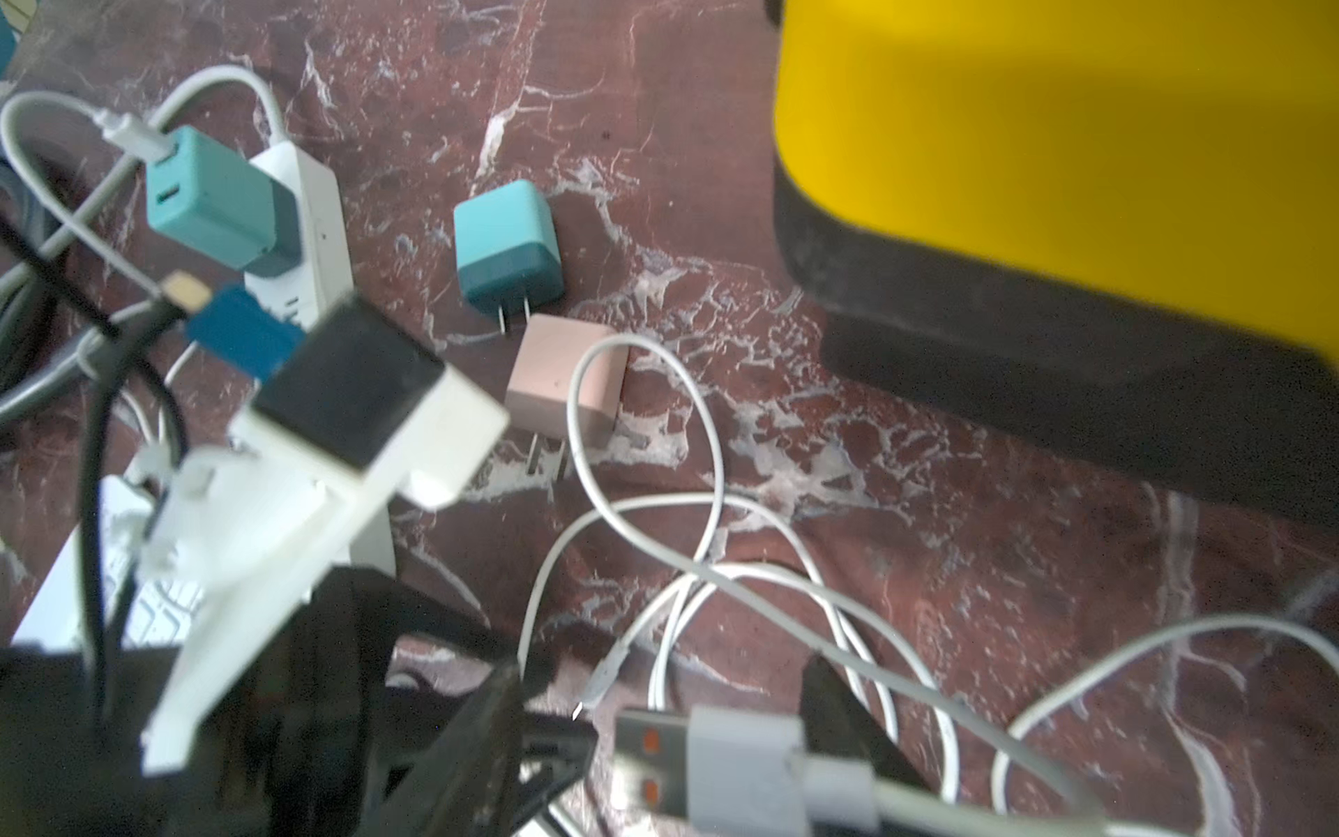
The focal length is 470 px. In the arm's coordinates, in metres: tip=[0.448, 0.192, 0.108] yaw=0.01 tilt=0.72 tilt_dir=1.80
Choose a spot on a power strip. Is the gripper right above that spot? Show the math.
Power strip: pixel (319, 210)
Spot straight below the gripper: (660, 680)
Gap right in the image: about -0.197 m
Gap up in the image: about 0.181 m
Image right, in the arm's axes = (cos(yaw), sin(yaw)) = (cos(0.01), sin(0.01)) = (1.000, 0.010)
Image up, in the arm's axes = (-sin(yaw), cos(yaw)) = (-0.010, 1.000)
Move = gap right * image right + gap up * image up = -0.197 * (1.000, 0.010) + 0.181 * (-0.010, 1.000) = (-0.199, 0.179) m
New position = tip + move = (0.448, 0.192) + (-0.199, 0.179) = (0.249, 0.371) m
Distance to move = sqrt((-0.199)^2 + 0.179^2) = 0.268 m
Lined up (within 0.02 m)? 0.268 >= 0.02, so no
